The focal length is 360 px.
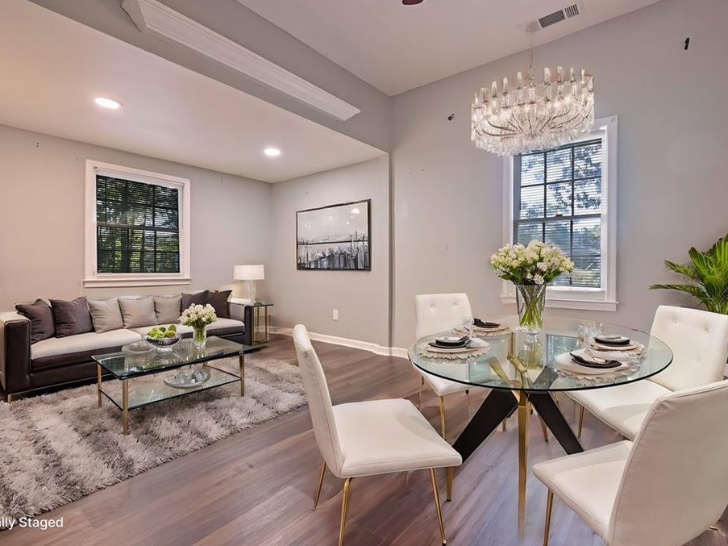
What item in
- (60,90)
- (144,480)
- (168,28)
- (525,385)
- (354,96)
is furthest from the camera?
(354,96)

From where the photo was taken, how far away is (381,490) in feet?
6.06

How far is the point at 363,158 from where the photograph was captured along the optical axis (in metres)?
4.74

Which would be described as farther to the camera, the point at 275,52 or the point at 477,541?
the point at 275,52

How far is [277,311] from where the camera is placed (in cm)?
600

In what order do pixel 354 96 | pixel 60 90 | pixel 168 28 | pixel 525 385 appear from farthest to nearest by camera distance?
pixel 354 96 → pixel 60 90 → pixel 168 28 → pixel 525 385

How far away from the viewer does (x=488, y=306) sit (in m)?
3.80

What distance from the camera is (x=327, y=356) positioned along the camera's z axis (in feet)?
14.6

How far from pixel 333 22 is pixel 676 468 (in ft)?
11.8

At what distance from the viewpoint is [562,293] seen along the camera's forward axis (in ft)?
11.1

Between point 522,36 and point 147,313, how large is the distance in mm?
4774

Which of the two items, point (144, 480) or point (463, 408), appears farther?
point (463, 408)

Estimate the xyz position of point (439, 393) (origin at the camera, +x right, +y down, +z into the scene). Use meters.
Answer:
(0.46, 0.72, 2.20)

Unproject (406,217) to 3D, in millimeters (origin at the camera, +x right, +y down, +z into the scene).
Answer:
(524, -684, 4475)

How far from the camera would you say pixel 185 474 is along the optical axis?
1.97 meters

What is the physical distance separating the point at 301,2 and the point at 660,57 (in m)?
2.90

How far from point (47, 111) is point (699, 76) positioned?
537cm

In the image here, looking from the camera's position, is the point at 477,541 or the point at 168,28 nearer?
the point at 477,541

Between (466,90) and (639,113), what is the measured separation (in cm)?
162

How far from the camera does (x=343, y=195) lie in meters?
5.08

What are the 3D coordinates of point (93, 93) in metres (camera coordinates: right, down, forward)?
(-2.15, -1.43, 2.85)

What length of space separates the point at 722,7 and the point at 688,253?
1.80 m

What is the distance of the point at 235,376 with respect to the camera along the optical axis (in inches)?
123
